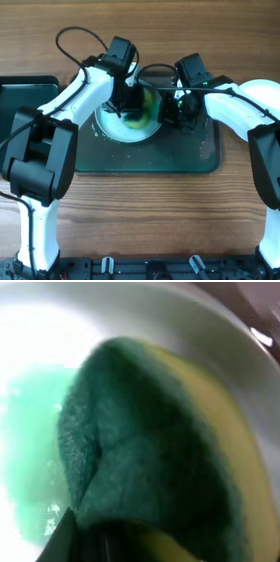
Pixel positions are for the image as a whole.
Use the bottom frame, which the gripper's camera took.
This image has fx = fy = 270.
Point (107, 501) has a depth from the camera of 8 centimetres.
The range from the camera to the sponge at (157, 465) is 8 centimetres.
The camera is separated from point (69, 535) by 7 centimetres.
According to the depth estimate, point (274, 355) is 12 centimetres from the camera.
